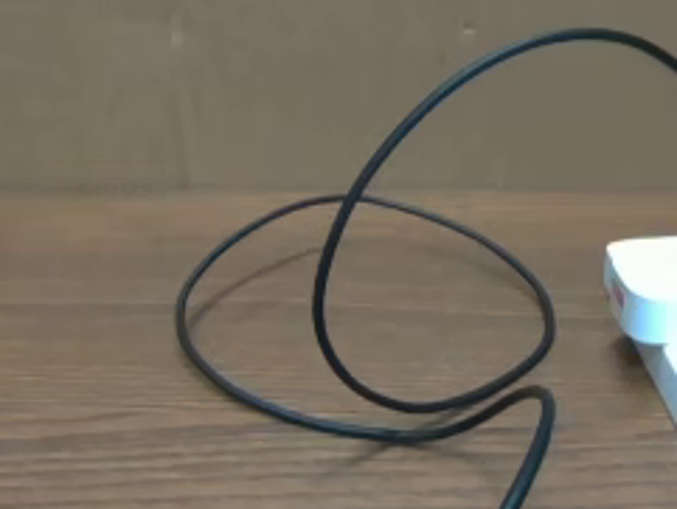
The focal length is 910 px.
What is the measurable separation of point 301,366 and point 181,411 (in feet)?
0.207

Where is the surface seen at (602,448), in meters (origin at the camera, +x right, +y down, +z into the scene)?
(0.111, 0.081, 0.383)

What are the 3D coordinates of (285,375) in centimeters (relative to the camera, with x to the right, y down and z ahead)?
(-2.5, 5.7, 43.9)

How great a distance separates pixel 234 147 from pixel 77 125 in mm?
111

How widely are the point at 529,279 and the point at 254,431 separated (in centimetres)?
18.5

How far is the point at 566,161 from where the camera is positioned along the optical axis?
60.7 centimetres

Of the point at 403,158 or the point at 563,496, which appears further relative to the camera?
the point at 403,158

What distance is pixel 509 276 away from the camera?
1.683 ft

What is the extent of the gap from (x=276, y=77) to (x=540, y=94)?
0.173 meters

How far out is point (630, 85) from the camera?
578 millimetres

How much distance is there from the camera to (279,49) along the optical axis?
591 millimetres

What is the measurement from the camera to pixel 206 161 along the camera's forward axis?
63.5 cm

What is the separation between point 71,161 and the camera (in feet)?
2.122

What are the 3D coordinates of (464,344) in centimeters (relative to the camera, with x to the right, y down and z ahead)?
(6.3, 4.4, 45.7)

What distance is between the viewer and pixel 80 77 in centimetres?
61.6

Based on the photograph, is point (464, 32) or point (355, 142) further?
point (355, 142)

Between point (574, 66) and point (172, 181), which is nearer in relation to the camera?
point (574, 66)

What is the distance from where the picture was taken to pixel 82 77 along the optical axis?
61.6 cm

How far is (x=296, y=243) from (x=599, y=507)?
0.265 metres

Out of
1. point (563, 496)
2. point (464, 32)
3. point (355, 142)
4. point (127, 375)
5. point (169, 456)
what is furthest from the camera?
point (355, 142)

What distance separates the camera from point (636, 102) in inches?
22.92

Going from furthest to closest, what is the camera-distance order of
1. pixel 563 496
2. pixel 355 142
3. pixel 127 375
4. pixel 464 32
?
pixel 355 142 > pixel 464 32 > pixel 127 375 > pixel 563 496

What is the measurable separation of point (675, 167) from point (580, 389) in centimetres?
24.3
